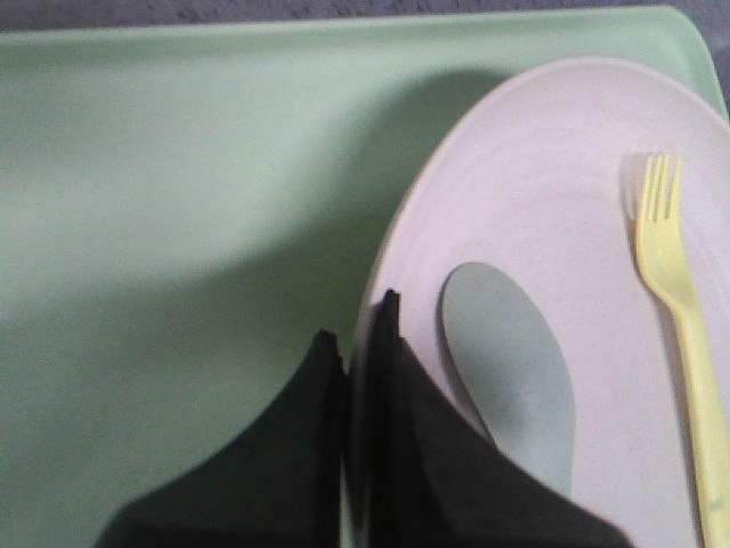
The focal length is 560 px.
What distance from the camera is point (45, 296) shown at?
5.50 inches

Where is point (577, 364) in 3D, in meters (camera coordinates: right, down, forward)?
(0.075, 0.041, 0.199)

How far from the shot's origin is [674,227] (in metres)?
0.223

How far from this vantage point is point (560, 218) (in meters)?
0.201

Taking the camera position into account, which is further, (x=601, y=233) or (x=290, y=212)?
(x=601, y=233)

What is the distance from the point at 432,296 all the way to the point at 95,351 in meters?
0.093

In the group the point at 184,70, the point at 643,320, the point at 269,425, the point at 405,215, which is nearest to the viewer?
the point at 269,425

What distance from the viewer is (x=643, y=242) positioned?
8.62 inches

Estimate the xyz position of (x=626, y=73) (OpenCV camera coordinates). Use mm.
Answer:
(87, -58, 187)

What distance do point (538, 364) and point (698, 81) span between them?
216 mm

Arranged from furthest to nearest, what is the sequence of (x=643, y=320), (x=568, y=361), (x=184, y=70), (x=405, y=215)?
(x=643, y=320) → (x=568, y=361) → (x=184, y=70) → (x=405, y=215)

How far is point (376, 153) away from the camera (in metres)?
0.199

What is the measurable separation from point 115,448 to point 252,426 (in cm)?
7.9

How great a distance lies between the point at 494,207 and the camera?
0.185m

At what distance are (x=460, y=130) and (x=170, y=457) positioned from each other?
0.118 m

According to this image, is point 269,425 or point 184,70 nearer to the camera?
point 269,425

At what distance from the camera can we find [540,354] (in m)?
0.190

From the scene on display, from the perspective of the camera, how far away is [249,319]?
0.544ft

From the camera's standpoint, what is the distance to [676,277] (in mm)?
223

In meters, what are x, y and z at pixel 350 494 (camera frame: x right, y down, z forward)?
(-0.003, 0.049, 0.111)

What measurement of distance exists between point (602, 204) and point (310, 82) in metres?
0.117

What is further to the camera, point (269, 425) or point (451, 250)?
point (451, 250)

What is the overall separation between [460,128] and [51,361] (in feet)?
0.396
